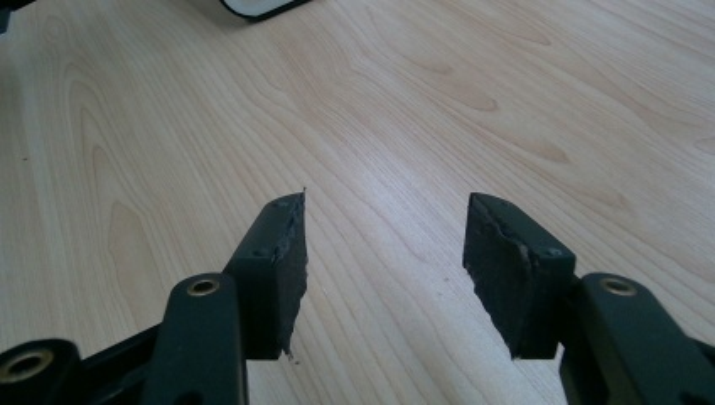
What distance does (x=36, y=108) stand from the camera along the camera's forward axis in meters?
0.29

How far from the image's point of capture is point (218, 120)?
250 mm

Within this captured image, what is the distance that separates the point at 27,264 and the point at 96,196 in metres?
0.05

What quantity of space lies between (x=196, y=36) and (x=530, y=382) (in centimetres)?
33.4

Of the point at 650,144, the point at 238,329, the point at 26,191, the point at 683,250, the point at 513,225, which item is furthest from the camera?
the point at 26,191

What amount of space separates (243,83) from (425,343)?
213 millimetres

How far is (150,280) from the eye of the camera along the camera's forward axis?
199 millimetres

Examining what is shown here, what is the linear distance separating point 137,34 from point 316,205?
0.26m

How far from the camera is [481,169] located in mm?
197

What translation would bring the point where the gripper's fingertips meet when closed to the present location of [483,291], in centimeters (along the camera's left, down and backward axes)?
(-2.3, 1.6, 2.1)

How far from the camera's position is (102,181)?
24.1 centimetres

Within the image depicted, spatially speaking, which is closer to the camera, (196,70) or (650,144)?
(650,144)

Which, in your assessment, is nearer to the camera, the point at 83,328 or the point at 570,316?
the point at 570,316

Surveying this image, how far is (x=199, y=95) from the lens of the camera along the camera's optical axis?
26.7cm

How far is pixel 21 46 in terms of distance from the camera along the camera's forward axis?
345 millimetres

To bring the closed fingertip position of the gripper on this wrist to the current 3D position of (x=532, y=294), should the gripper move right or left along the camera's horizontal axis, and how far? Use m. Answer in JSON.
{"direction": "right", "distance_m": 0.026}

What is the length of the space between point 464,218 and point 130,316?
180 millimetres

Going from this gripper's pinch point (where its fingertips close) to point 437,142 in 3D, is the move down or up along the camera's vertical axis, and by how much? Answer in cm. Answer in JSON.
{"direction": "up", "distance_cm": 4.1}

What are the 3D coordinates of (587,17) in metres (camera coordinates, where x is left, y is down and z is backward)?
(-0.153, -0.122, -0.240)

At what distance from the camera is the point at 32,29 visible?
1.172ft

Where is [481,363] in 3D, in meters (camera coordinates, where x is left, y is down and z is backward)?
(-0.052, 0.067, -0.153)

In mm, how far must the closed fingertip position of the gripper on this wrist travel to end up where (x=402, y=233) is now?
77

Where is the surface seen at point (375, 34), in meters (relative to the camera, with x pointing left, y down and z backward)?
(-0.014, -0.123, -0.267)

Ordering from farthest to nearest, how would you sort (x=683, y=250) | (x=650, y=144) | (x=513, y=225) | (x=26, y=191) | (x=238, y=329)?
1. (x=26, y=191)
2. (x=650, y=144)
3. (x=683, y=250)
4. (x=513, y=225)
5. (x=238, y=329)

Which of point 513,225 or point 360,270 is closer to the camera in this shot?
point 513,225

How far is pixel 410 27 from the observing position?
264 millimetres

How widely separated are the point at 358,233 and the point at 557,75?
0.16 m
